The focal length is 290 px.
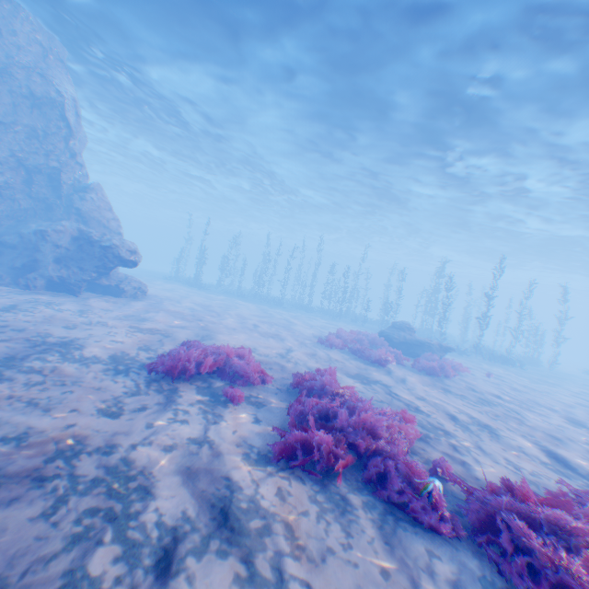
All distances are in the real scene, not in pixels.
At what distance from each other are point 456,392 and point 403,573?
918 cm

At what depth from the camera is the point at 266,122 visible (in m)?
19.7

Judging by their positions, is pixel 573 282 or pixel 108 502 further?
pixel 573 282

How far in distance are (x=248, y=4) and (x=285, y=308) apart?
22075mm

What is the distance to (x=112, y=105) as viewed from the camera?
71.9 feet

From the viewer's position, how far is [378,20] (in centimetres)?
1081

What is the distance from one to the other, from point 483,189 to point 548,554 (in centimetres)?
2500

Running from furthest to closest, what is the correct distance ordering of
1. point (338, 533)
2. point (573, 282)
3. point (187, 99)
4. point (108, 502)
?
point (573, 282) → point (187, 99) → point (338, 533) → point (108, 502)

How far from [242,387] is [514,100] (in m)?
16.7

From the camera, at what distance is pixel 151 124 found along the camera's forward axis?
23.8 m

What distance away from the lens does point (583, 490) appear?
475 centimetres

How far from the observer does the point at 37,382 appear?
16.9ft

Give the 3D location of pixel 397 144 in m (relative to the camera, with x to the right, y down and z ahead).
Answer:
(6.58, -9.58, 18.88)

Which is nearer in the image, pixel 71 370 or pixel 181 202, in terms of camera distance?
pixel 71 370

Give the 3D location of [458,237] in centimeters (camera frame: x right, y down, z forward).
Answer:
(2080, -716, 3728)

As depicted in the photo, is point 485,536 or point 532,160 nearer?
point 485,536

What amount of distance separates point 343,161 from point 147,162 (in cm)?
2413

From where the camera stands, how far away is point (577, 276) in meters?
44.2

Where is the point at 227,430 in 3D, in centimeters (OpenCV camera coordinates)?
(-112, 227, 492)

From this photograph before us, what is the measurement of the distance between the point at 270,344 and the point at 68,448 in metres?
8.46

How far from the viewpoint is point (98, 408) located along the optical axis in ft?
15.6

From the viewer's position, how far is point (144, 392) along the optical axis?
562 cm

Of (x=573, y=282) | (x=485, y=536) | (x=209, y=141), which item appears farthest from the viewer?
(x=573, y=282)
